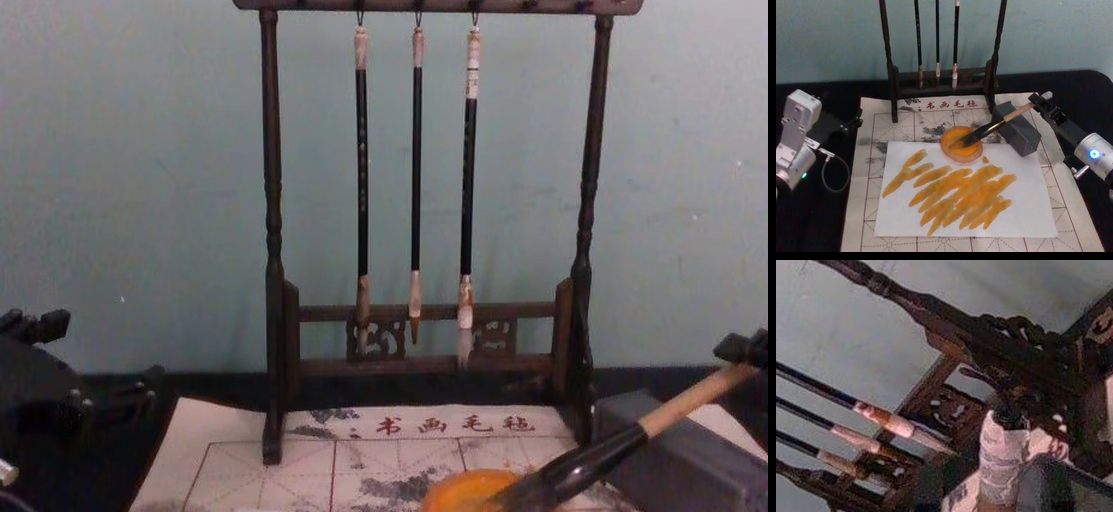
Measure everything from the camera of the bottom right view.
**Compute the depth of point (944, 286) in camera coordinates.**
0.431 m

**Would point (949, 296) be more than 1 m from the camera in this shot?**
No

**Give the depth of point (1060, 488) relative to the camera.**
0.156 m

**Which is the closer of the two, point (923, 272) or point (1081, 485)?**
Point (1081, 485)

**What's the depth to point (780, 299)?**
0.487 m

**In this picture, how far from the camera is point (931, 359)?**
0.512 m

